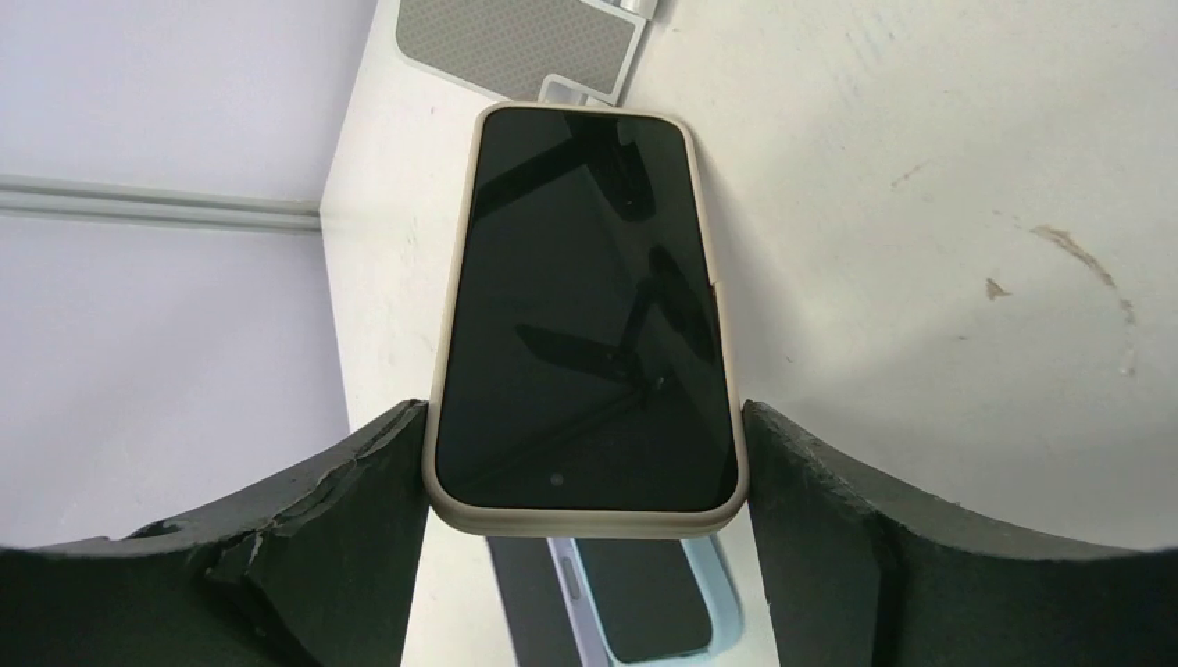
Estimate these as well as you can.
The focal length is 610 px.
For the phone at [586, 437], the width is 6.9 cm.
